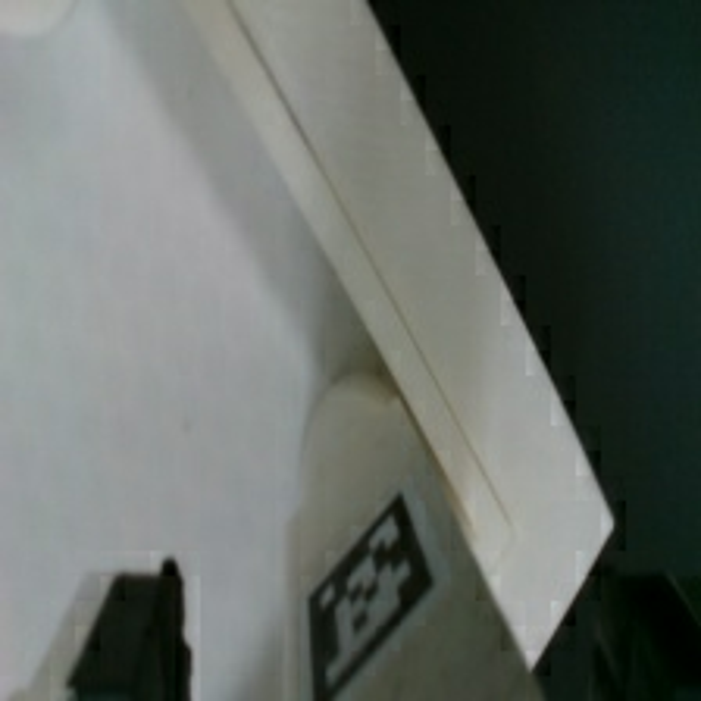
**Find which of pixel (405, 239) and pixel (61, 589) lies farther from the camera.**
pixel (61, 589)

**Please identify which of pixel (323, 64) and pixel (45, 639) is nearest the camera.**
pixel (323, 64)

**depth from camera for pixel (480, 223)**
5.5 in

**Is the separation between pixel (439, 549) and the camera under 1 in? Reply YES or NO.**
NO

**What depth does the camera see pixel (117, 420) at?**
5.1 in

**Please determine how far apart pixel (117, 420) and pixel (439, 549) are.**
3.7 in

